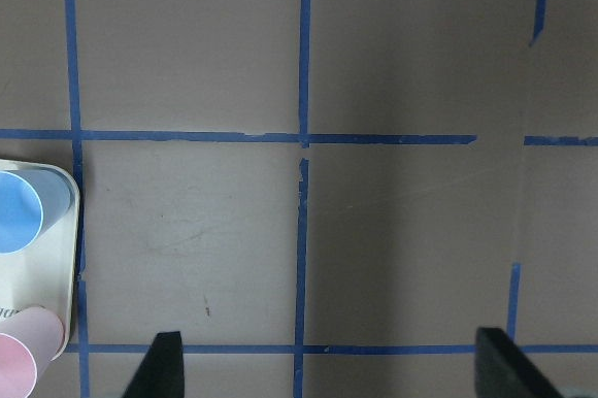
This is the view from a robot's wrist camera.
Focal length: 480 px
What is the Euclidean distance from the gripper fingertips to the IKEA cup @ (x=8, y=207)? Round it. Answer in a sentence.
The Euclidean distance from the gripper fingertips to the IKEA cup @ (x=8, y=207) is 44cm.
